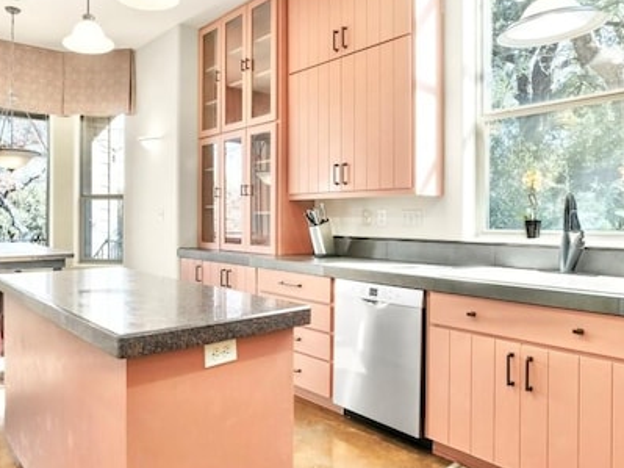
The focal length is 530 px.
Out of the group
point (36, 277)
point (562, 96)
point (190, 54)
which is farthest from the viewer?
point (190, 54)

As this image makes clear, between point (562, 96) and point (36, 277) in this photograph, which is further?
point (562, 96)

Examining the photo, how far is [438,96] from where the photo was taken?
10.4 ft

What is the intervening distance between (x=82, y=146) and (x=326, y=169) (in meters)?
3.26

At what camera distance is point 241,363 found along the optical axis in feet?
5.14

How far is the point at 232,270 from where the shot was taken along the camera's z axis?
12.4 feet

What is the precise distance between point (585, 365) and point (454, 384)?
1.99ft

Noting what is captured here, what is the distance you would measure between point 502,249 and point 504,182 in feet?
1.35

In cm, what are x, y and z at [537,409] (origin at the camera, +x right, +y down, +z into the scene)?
(90, 70, 217)

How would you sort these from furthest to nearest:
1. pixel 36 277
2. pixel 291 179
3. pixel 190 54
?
pixel 190 54
pixel 291 179
pixel 36 277

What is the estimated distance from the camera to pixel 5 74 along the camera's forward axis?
4692 mm

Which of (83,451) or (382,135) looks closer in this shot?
(83,451)

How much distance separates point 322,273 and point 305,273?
0.16 meters

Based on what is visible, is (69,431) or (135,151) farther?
(135,151)

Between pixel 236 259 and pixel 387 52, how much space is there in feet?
5.46

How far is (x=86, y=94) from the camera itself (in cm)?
502

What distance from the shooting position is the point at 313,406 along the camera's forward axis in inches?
129

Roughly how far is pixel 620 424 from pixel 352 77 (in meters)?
2.30

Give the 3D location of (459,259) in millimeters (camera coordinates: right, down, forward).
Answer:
(839, 147, 3111)

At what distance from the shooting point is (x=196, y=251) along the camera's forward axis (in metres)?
4.21

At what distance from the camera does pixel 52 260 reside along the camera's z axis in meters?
3.58

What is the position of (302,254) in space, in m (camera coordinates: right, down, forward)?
(-0.08, 0.15, 3.88)

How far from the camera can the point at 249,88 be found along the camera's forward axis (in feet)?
13.2
